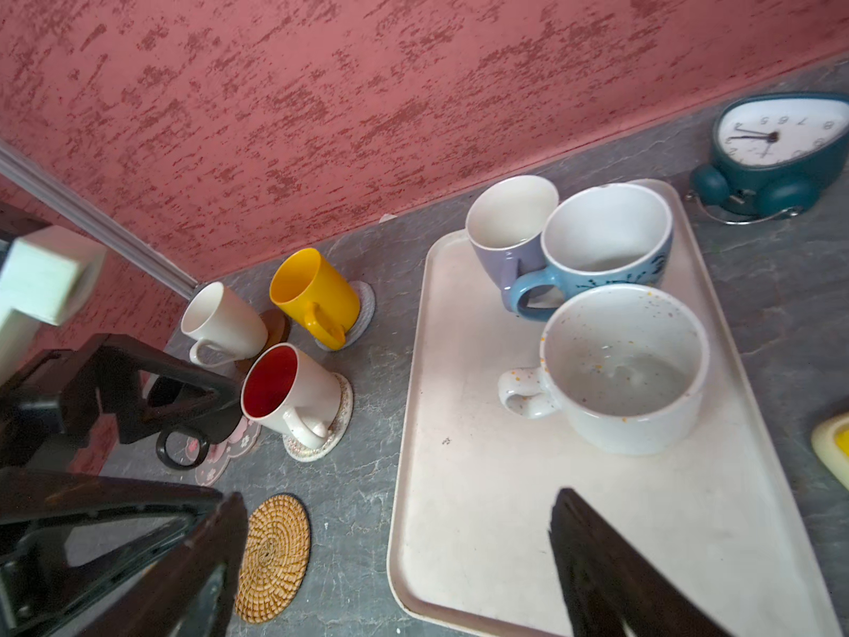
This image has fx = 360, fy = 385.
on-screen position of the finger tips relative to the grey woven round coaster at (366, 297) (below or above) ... Below.
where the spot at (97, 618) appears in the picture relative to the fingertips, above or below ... Below.
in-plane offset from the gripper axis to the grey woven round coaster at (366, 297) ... Left 0.034 metres, then down 0.128 metres.
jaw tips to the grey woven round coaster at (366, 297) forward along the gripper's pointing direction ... 0.400 metres.
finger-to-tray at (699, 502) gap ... 0.256 metres.
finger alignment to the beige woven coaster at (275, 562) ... Left 0.119 metres, then down 0.295 metres.
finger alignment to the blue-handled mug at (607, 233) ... Right 0.177 metres, then up 0.008 metres.
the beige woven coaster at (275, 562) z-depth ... 0.367 metres.
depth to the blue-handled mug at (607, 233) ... 0.291 metres.
